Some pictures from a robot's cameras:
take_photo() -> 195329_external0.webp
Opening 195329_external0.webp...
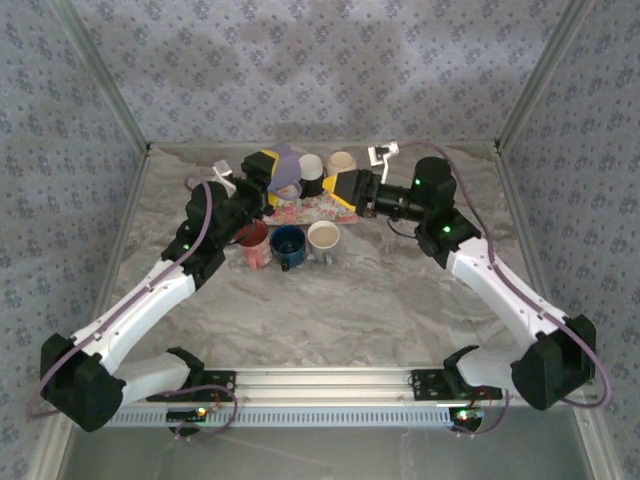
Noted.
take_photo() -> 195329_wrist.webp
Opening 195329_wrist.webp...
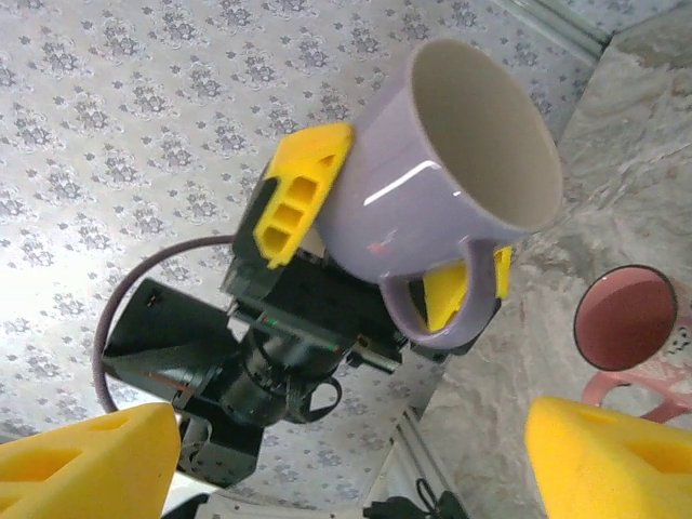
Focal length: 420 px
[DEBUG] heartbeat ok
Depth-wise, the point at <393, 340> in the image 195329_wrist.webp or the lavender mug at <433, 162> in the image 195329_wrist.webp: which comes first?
The lavender mug at <433, 162> in the image 195329_wrist.webp
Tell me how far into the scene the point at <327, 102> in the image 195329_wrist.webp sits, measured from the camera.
~68.1 centimeters
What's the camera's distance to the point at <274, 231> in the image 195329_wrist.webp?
~18.4 centimeters
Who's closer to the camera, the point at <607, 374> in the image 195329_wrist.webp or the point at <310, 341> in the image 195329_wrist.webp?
The point at <310, 341> in the image 195329_wrist.webp
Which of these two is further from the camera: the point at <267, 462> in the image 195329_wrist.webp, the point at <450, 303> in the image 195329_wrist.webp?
The point at <267, 462> in the image 195329_wrist.webp
